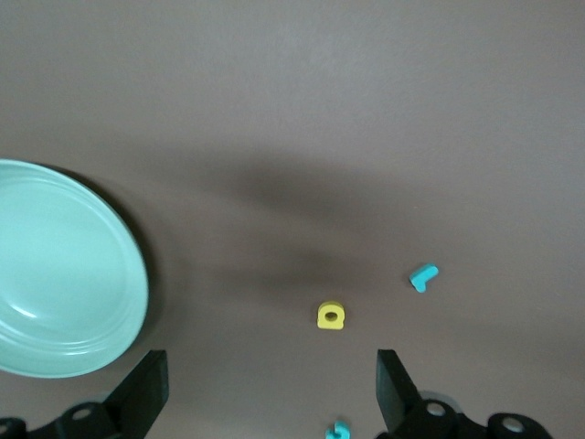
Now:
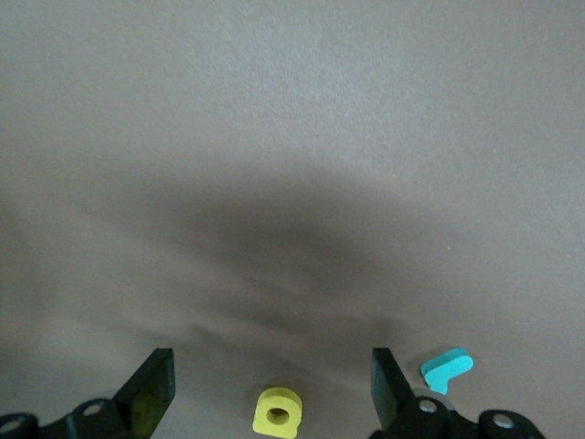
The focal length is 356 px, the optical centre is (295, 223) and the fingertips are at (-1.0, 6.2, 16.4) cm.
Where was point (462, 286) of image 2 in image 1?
[426, 226]
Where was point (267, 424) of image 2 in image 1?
[325, 322]
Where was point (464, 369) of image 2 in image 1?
[434, 274]
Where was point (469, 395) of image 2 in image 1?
[439, 290]
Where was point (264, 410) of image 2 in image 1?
[323, 314]
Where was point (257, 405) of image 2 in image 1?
[318, 312]
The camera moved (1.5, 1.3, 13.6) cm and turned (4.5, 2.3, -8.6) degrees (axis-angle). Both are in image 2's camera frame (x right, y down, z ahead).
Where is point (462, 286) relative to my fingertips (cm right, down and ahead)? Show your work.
Match in image 1: (426, 226)
Lens distortion: small
Corrected for the turn = (426, 226) rotated by (-4.5, -2.3, 8.6) degrees = (407, 272)
Parallax in x = 407 - 462 = -55 px
Pixels from centre = 407 - 295 = 112 px
Depth = (focal length * move right - pixels from centre * move ahead) / parallax = (356 * 1.5 - 112 * 13.6) / (-55) = (534 - 1523.2) / (-55) = -989.2 / (-55) = 18.0 cm
Right of the camera = (x - centre x) * depth / focal length = (462 - 295) * 18.0 / 356 = 8.4 cm
Down from the camera = (y - centre y) * depth / focal length = (286 - 223) * 18.0 / 356 = 3.2 cm
Offset = (right, down, depth) - fingertips = (8.4, 3.2, 18.0) - (-1.0, 6.2, 16.4) = (9.4, -3.0, 1.6) cm
Is that point where the fingertips would close? no
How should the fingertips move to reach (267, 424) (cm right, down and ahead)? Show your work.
Match in image 1: (325, 322)
Lens distortion: small
Corrected for the turn = (325, 322) rotated by (-4.5, -2.3, 8.6) degrees = (294, 355)
Parallax in y = 355 - 424 = -69 px
Pixels from centre = 355 - 223 = 132 px
Depth = (focal length * move down - pixels from centre * move ahead) / parallax = (356 * 1.3 - 132 * 13.6) / (-69) = (462.8 - 1795.2) / (-69) = -1332.4 / (-69) = 19.3 cm
Right of the camera = (x - centre x) * depth / focal length = (267 - 295) * 19.3 / 356 = -1.5 cm
Down from the camera = (y - centre y) * depth / focal length = (424 - 223) * 19.3 / 356 = 10.9 cm
Offset = (right, down, depth) - fingertips = (-1.5, 10.9, 19.3) - (-1.0, 6.2, 16.4) = (-0.5, 4.7, 2.9) cm
Is that point where the fingertips would close? no
